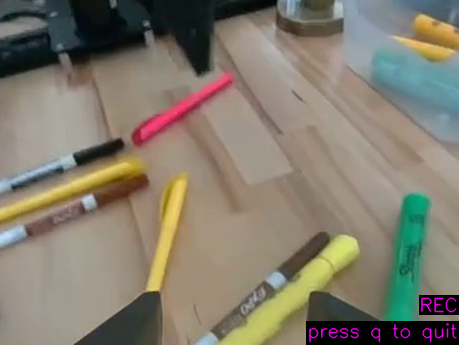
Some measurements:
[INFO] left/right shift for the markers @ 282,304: Right 3.9 cm.
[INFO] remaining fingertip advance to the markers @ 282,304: 13.4 cm.
